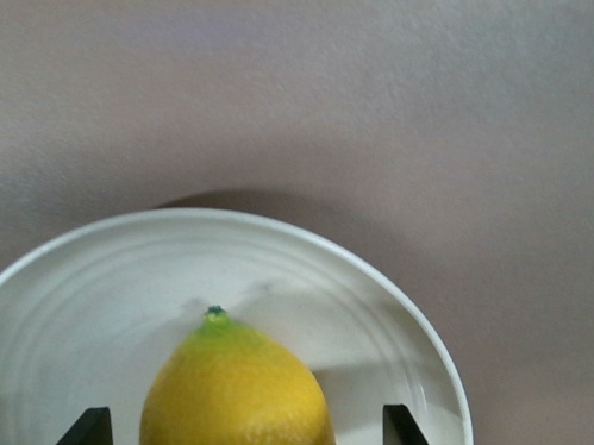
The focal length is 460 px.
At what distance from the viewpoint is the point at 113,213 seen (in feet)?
0.565

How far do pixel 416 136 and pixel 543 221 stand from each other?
6.0 cm

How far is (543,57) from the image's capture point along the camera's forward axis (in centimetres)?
16.6

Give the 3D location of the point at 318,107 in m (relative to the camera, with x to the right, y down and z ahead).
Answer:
(0.007, -0.041, 0.167)

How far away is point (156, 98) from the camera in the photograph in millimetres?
164

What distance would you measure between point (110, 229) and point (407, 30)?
0.122 metres

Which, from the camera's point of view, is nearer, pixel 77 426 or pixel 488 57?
pixel 77 426

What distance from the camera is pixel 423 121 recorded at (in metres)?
0.169

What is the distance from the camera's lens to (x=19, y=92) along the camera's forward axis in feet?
0.531

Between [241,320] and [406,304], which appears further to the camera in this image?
[241,320]

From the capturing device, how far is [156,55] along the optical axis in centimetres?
16.2

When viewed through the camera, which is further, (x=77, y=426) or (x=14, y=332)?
(x=14, y=332)

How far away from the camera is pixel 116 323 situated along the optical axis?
0.566 feet

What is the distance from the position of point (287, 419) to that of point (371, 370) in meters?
0.059

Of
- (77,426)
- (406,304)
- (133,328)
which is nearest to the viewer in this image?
(77,426)

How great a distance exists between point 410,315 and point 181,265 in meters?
0.084

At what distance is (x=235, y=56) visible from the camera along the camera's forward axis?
163 millimetres

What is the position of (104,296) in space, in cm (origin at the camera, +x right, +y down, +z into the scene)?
(-7.2, 2.8, 16.8)

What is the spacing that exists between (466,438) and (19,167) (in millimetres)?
190

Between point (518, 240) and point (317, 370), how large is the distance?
9.2 centimetres

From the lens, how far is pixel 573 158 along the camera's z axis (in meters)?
0.174

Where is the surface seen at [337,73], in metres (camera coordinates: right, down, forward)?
(0.014, -0.052, 0.165)

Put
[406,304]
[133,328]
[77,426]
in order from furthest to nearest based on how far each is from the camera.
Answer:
[133,328], [406,304], [77,426]
